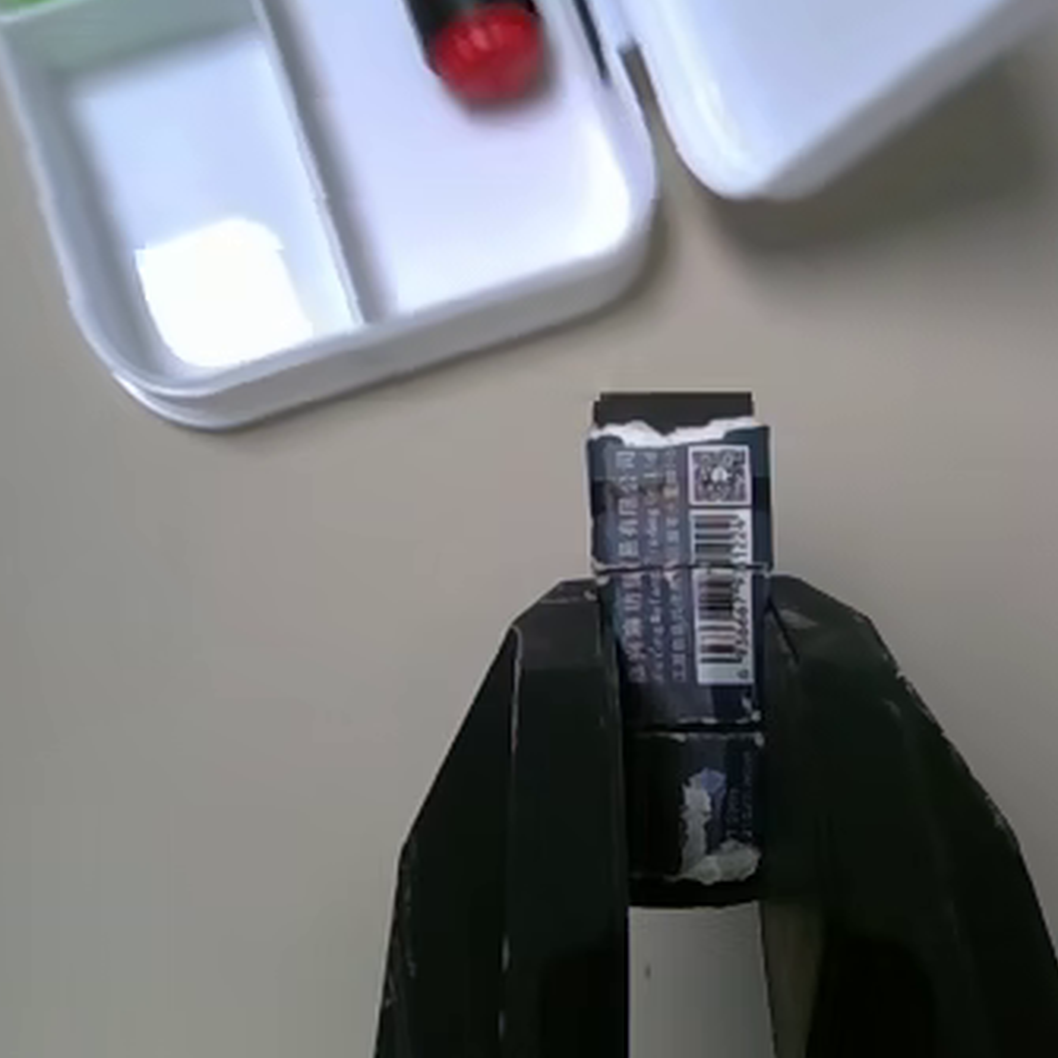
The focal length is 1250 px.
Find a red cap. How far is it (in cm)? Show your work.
Position in the image: (491, 48)
Opposite edges: (431, 53), (541, 53)
Span in pixels = 541 - 431 = 110 px
Physical span: about 1.7 cm
Distance from the camera = focal length * physical span / span in pixels = 1250 * 1.7 / 110 = 19.3 cm
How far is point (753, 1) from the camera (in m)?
0.171
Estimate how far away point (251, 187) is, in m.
0.189
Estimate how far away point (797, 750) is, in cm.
9.7
